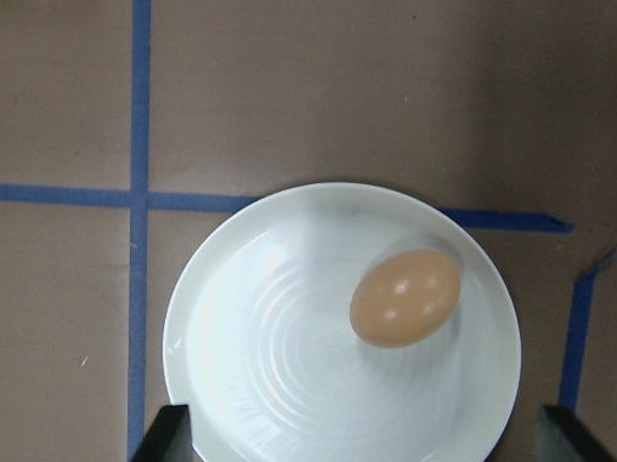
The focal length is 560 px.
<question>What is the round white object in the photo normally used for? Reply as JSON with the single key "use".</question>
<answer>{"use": "serving or holding food"}</answer>
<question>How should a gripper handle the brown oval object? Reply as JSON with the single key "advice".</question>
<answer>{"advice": "Grip it gently and lower it slowly, as it may crack or roll"}</answer>
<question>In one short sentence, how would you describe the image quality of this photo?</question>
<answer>The photo is slightly soft and grainy, but the main objects are clear.</answer>
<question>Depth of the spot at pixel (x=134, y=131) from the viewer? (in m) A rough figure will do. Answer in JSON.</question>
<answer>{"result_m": 0.30}</answer>
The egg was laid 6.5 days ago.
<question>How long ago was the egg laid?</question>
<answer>6.5 days ago</answer>
